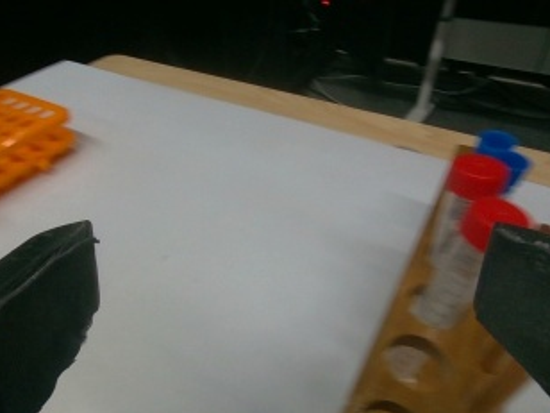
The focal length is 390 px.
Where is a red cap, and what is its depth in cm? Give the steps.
Pixel: (490, 210)
Endpoints: (462, 235), (516, 206)
Apparent size = √((516 − 462)² + (235 − 206)²) = 61 px
Physical size ≈ 2.1 cm
Depth = focal length × physical size / apparent size = 390 × 2.1 / 61 = 13.4 cm
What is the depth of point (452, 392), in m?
0.135
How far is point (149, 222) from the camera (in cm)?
33.5
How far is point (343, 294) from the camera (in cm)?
27.1
